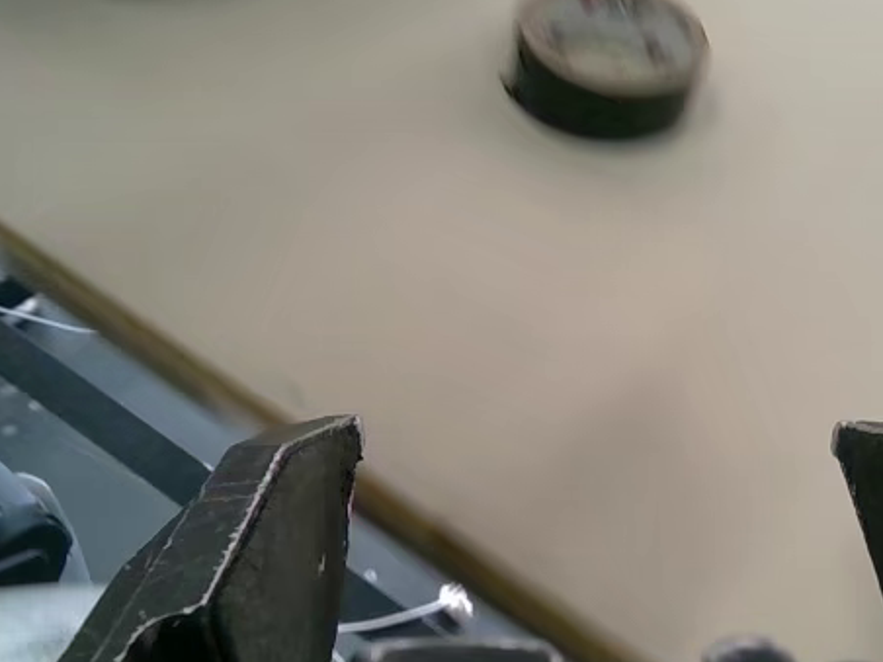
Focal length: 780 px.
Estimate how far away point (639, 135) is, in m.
0.206
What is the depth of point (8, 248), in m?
0.162
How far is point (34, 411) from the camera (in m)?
1.007
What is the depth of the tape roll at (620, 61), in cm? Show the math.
Real span ≈ 5.0 cm
Edge pixels: (513, 35), (697, 81)
Span in the image = √((697 - 513)² + (81 - 35)²) = 190 px
Distance = focal length × real span / span in the image = 780 × 5.0 / 190 = 20.5 cm
